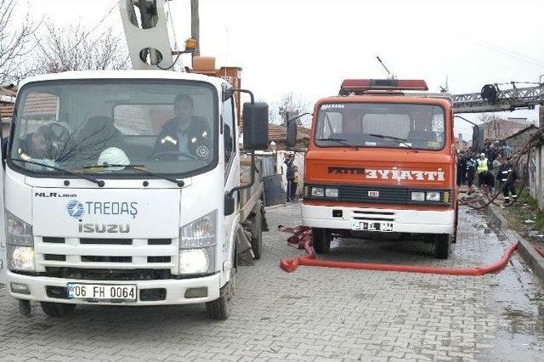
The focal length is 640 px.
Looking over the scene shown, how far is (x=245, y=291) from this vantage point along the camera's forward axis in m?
7.88

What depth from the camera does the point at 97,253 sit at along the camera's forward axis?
17.3 ft

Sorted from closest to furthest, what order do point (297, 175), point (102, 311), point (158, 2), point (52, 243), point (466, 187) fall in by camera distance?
1. point (52, 243)
2. point (102, 311)
3. point (158, 2)
4. point (297, 175)
5. point (466, 187)

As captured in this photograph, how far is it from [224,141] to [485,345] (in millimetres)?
2996

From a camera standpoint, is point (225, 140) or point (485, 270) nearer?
point (225, 140)

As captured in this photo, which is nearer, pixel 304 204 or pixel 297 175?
pixel 304 204

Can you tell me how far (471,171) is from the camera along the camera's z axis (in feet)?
91.5

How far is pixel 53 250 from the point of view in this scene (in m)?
5.32

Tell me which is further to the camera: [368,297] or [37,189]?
[368,297]

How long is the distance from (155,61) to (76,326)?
4005mm

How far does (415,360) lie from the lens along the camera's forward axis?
17.4 ft

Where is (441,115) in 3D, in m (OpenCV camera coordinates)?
(2.56, -0.98, 9.67)

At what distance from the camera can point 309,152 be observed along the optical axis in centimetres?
977

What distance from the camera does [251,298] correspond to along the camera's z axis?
24.5 ft

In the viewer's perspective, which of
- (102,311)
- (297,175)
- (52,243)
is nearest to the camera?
(52,243)

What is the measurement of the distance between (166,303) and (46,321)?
5.51 ft

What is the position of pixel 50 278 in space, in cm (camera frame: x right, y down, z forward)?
(-186, 82, 538)

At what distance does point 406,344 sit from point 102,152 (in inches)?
125

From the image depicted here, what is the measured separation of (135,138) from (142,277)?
122 cm

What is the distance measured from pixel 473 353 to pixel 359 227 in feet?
12.9

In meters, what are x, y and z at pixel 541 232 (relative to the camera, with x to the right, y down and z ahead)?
(5.11, 0.98, 12.20)

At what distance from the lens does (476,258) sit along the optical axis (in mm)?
10539

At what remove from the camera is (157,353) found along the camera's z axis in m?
5.34
